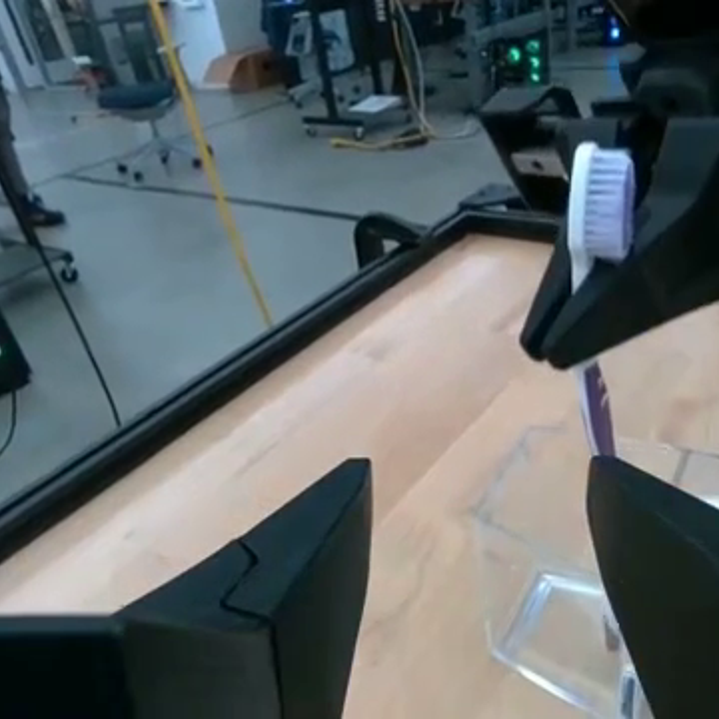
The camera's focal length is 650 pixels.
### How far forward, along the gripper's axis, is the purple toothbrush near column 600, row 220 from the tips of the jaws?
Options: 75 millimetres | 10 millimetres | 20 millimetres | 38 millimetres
75 millimetres

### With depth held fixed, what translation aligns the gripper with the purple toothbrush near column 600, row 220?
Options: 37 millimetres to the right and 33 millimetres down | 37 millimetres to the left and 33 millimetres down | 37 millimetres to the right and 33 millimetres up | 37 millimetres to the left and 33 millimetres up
37 millimetres to the right and 33 millimetres up

